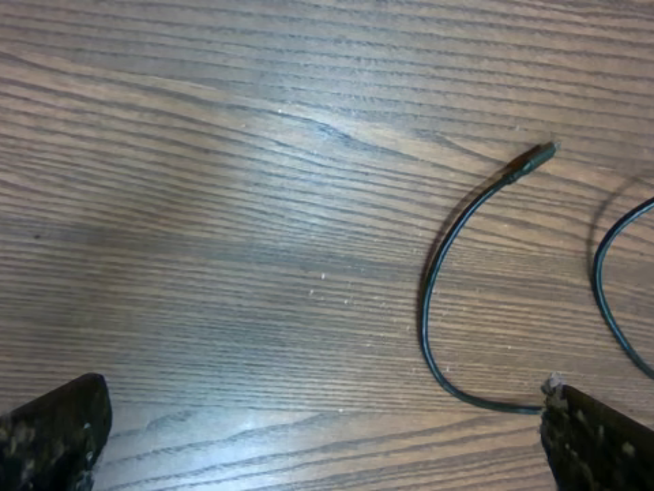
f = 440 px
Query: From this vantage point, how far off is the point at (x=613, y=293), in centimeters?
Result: 28.7
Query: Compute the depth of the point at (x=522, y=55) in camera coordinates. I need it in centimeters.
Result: 24.8
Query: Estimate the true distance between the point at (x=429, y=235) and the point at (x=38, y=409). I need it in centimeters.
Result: 21.1
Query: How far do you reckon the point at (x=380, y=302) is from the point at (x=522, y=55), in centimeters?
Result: 16.2
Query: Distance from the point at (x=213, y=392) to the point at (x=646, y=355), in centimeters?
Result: 29.0
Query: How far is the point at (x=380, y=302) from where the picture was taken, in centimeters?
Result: 25.3
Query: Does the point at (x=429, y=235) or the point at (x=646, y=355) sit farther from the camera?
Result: point at (x=646, y=355)
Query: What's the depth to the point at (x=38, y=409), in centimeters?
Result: 7.4
